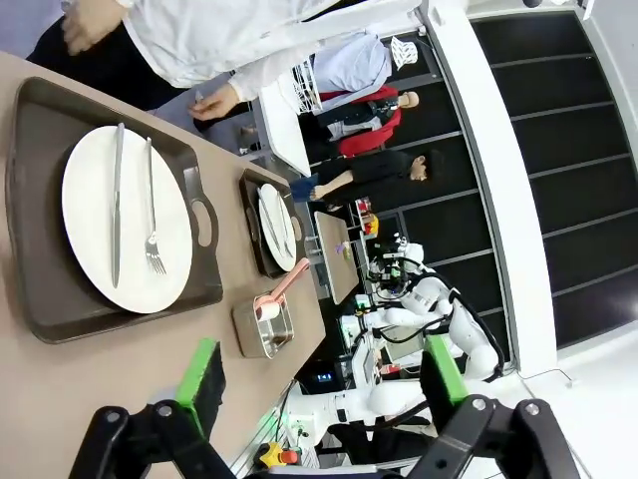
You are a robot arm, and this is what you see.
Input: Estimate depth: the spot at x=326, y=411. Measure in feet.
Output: 3.6 feet
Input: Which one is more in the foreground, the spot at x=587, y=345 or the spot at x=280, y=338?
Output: the spot at x=280, y=338
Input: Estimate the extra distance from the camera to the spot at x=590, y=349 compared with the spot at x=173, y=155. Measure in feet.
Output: 10.4 feet
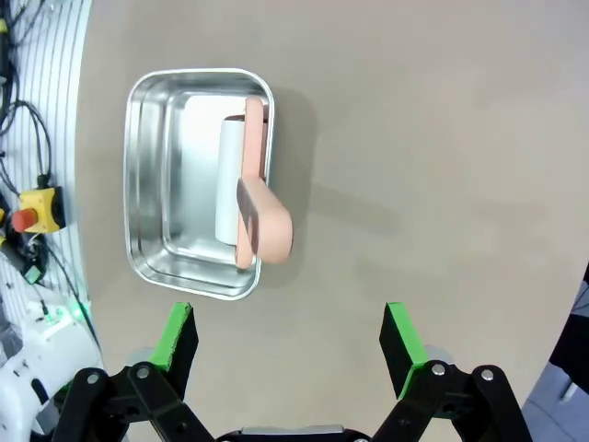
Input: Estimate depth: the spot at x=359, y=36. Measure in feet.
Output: 0.8 feet
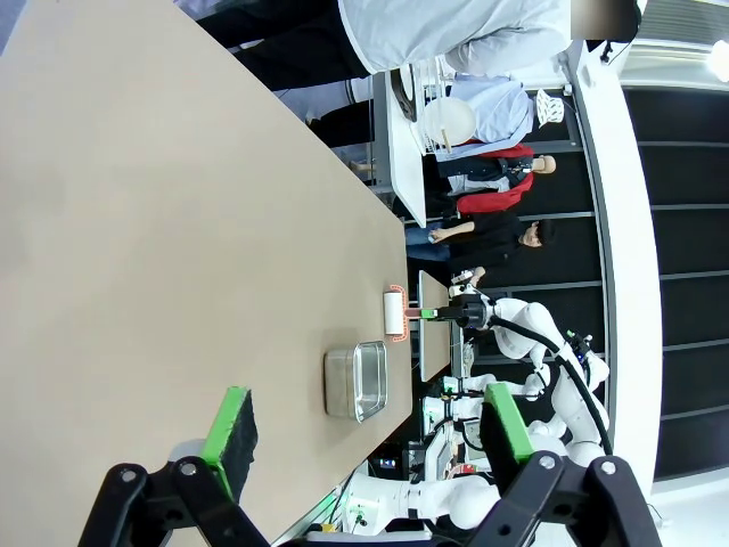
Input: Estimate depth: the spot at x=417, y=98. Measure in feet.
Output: 5.4 feet
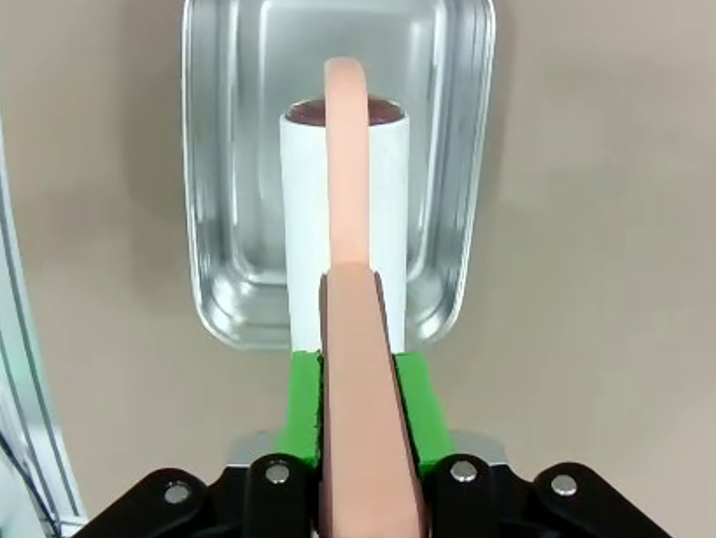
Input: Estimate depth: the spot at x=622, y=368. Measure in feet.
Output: 1.3 feet
